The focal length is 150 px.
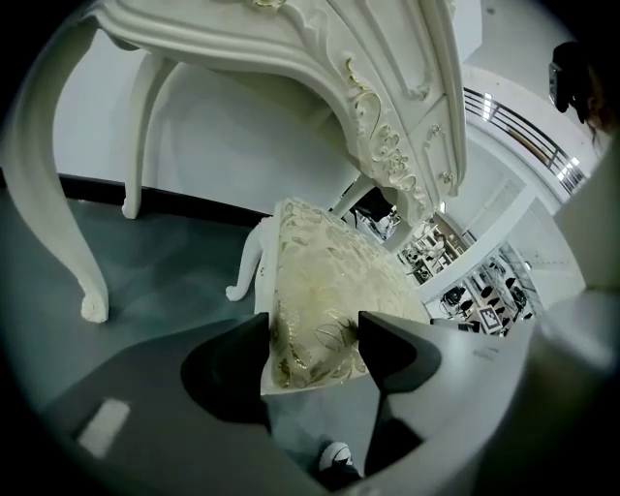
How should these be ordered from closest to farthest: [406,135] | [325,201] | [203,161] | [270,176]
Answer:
[406,135]
[203,161]
[270,176]
[325,201]

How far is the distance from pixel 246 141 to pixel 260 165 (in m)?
0.099

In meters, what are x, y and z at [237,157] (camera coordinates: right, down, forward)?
(-0.256, -0.295, 0.420)

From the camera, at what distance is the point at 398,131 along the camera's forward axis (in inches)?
6.59

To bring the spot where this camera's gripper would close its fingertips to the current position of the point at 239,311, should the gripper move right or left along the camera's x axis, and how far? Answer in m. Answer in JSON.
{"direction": "left", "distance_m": 0.267}

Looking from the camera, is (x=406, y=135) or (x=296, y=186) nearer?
(x=406, y=135)

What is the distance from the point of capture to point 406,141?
185mm

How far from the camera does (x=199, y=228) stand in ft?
1.762

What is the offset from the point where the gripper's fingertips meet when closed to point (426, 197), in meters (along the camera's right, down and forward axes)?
(0.245, -0.158, 0.158)

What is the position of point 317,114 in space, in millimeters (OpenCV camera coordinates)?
(12, -382, 346)

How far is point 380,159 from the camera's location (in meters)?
0.206

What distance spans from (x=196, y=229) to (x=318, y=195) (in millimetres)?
578

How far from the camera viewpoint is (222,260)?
533 mm

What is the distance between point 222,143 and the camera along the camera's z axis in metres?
0.362

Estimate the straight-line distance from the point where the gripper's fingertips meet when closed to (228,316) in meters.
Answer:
0.472

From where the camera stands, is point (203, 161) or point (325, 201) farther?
point (325, 201)

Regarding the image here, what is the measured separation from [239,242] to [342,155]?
579mm

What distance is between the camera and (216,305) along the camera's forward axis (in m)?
0.423

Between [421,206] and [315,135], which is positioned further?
[315,135]

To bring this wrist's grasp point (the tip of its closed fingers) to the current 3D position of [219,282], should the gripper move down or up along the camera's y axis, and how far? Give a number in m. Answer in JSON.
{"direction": "down", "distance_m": 0.089}

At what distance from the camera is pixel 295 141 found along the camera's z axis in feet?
1.387

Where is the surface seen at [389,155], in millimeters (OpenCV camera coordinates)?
(125, -145, 201)

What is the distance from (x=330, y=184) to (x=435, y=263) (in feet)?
13.024

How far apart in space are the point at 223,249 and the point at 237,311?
0.268 m

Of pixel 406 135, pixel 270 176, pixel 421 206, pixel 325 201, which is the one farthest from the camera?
pixel 325 201

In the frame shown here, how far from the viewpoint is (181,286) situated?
1.255 ft

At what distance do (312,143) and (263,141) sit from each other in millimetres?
164
